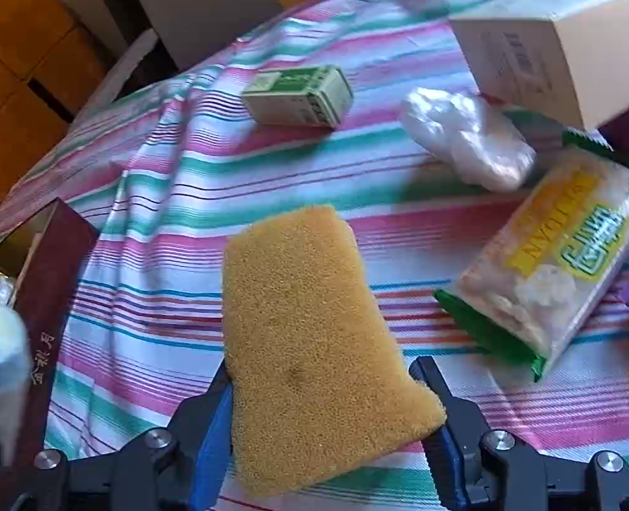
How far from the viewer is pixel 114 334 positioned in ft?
0.718

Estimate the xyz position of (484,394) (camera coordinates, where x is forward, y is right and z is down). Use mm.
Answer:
(126, 62, 51)

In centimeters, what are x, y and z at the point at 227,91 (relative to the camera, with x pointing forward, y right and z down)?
(30.7, -7.6, -14.1)

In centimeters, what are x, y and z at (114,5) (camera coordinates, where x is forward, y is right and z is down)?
(87.6, -60.9, -75.2)

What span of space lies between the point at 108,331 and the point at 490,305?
0.245m

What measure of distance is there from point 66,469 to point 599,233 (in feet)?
0.583

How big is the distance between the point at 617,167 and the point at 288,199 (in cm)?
17.5

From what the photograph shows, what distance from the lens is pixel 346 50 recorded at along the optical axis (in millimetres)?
278

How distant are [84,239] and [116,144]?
0.577 feet

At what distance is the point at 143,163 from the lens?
32.2 centimetres

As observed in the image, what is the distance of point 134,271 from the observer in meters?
0.248

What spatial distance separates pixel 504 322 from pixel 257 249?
8.7 cm

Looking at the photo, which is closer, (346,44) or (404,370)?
(404,370)

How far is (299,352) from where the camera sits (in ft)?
0.315

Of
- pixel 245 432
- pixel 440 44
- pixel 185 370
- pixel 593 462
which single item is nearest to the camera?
pixel 593 462

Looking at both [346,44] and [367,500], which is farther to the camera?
[346,44]

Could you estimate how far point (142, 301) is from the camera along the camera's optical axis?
0.229 m

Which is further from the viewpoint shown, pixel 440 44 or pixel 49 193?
pixel 49 193

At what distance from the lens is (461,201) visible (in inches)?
6.84

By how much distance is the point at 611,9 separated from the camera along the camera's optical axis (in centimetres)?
9.5

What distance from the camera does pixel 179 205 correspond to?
0.815ft

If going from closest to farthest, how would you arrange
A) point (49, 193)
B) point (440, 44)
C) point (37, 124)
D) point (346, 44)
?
point (440, 44) → point (346, 44) → point (49, 193) → point (37, 124)

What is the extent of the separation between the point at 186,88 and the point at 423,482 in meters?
0.415
